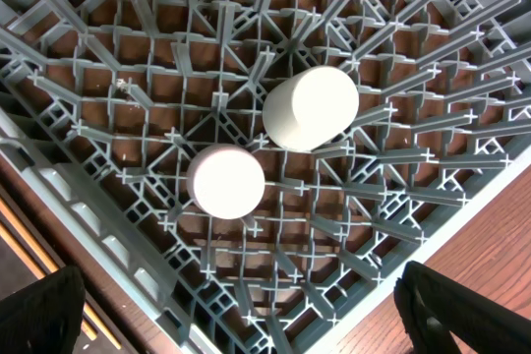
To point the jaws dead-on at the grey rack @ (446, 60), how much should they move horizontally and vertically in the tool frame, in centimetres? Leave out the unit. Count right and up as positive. (24, 4)
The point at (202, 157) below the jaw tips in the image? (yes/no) No
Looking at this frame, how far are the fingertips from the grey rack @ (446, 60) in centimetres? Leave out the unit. 39
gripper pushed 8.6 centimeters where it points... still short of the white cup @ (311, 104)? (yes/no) Yes
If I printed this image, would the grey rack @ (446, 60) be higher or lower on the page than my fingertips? Higher
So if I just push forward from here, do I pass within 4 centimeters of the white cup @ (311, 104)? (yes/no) No
